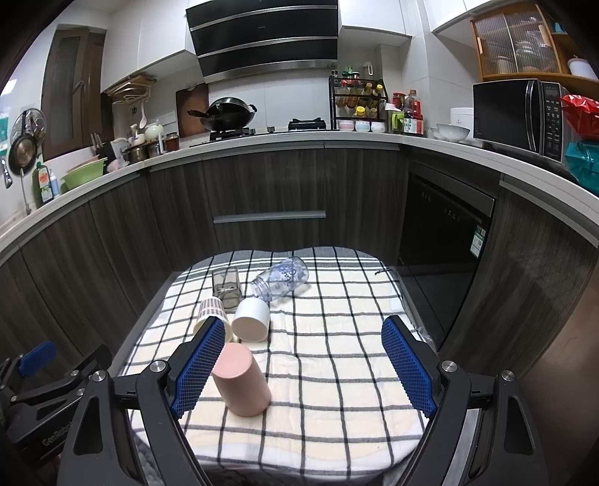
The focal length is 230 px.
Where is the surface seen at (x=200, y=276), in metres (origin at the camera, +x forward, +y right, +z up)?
(0.603, -0.287, -0.052)

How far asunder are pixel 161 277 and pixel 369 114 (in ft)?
5.23

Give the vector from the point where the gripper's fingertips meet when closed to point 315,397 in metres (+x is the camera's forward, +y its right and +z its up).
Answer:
(0.176, 0.018, -0.177)

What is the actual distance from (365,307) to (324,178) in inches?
29.15

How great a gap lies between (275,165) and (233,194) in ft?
0.85

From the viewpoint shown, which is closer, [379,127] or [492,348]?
[492,348]

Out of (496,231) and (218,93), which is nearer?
(496,231)

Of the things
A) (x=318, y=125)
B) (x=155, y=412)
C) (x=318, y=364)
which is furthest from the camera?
(x=318, y=125)

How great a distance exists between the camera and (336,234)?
3.892 feet

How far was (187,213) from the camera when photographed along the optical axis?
3.741 feet

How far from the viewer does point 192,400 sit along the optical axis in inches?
2.80

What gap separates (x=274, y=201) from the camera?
1107 mm

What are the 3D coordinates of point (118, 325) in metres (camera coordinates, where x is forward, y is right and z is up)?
(0.805, -0.883, -0.326)

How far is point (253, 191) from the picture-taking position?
108.0 cm

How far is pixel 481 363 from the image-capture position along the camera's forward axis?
17.99 inches

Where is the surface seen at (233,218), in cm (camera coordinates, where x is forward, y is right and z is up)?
(115.5, -36.5, 20.5)

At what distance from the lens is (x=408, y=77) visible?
96.9 cm

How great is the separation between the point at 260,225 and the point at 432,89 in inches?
46.30

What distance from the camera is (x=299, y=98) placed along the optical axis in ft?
4.24

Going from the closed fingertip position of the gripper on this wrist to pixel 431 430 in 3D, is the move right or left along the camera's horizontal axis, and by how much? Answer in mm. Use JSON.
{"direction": "right", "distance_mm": 36}

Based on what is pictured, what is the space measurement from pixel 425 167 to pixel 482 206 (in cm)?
38.9

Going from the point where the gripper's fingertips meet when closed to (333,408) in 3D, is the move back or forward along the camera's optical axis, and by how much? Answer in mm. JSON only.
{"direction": "forward", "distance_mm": 157}

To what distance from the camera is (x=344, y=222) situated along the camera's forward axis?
3.782 feet

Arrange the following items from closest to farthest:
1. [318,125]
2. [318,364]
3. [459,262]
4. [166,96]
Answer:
[318,364], [459,262], [318,125], [166,96]

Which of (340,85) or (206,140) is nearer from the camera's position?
(340,85)

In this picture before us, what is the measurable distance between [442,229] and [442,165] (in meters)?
0.23

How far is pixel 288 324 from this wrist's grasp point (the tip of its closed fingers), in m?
0.33
